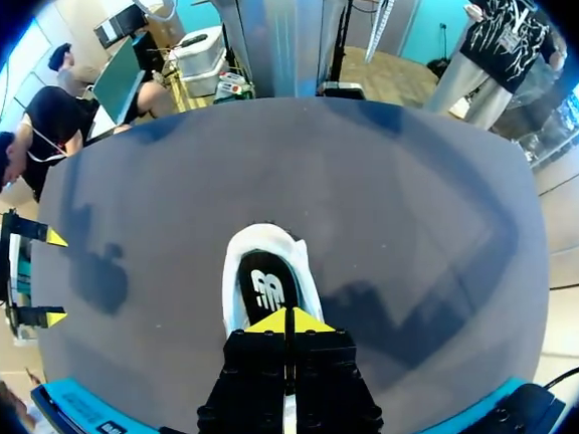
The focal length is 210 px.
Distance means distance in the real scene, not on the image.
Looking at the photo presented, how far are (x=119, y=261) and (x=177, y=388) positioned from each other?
9.26 inches

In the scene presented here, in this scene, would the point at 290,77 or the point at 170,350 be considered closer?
the point at 170,350

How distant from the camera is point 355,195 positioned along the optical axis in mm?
298

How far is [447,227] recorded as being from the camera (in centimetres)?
27.9

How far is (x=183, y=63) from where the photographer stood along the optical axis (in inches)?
41.07

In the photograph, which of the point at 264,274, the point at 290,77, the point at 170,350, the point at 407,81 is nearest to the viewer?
the point at 264,274

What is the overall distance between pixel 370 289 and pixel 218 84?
1165 millimetres

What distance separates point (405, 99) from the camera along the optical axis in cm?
134.5

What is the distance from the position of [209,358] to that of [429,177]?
1.477 feet

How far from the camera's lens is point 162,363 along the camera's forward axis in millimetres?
229

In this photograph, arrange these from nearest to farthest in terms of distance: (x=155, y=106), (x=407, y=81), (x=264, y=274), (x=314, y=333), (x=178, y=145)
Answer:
(x=314, y=333), (x=264, y=274), (x=178, y=145), (x=155, y=106), (x=407, y=81)

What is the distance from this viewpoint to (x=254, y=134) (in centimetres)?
33.5

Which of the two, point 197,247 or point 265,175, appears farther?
point 265,175

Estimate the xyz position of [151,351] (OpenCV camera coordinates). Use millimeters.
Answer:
(-222, 210, 234)

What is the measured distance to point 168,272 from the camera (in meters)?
0.272

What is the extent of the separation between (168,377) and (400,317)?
36.7cm

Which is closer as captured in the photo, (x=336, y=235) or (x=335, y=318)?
(x=335, y=318)

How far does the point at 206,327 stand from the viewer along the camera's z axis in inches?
9.81

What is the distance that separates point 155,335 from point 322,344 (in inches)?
12.11

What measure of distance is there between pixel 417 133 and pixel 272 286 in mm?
375

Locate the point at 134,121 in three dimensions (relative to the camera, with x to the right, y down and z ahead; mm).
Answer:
(-761, -485, 761)

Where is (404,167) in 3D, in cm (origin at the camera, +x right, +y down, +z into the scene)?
(19.1, -8.5, 31.1)

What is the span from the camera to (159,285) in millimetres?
267
